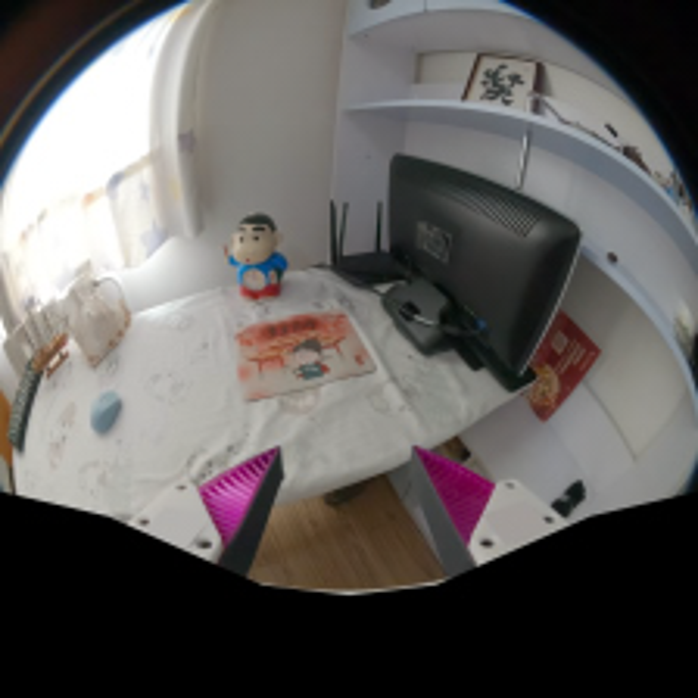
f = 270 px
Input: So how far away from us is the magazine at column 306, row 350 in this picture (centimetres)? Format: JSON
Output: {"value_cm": 55.8}
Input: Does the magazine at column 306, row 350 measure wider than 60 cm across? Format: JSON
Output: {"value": false}
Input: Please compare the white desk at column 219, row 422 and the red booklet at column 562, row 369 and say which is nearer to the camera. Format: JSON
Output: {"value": "white desk"}
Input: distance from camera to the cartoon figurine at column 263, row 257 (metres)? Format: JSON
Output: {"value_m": 0.581}
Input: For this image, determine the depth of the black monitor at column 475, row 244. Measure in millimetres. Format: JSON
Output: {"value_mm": 412}
